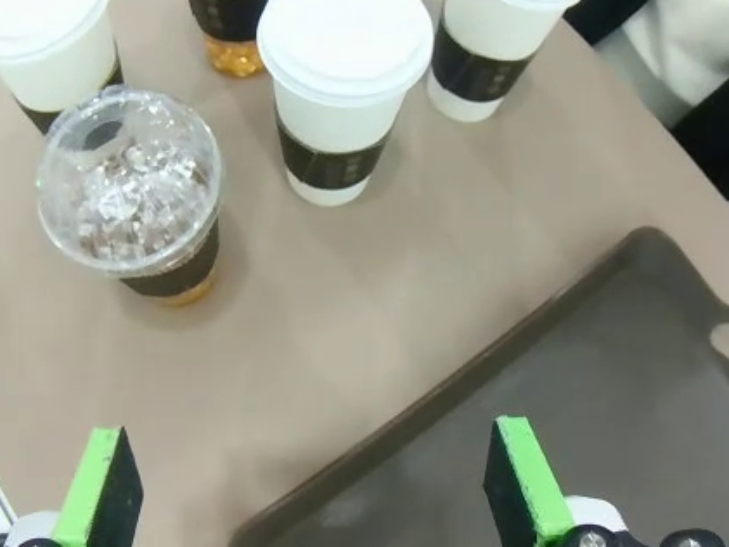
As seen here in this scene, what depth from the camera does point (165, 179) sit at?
0.860 feet

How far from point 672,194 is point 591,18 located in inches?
7.63

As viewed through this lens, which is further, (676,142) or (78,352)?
(676,142)

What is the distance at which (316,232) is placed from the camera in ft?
1.426

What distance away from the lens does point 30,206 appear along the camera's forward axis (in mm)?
416

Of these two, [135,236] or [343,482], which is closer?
[135,236]

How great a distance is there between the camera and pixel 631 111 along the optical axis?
0.500 meters

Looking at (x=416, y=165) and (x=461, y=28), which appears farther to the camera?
(x=416, y=165)

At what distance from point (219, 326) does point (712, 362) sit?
369 millimetres

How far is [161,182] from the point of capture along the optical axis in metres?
0.262

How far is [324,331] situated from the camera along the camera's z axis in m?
0.414

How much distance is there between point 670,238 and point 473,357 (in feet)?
0.587

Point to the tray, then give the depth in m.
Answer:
[570,456], 0.401 m

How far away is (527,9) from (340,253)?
20.3 centimetres

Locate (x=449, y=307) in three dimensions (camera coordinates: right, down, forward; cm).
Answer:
(5.8, 2.3, 42.9)

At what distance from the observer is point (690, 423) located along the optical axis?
1.368ft

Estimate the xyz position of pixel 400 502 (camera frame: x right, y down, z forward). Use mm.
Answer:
(22, 146, 381)

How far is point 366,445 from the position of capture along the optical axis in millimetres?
365
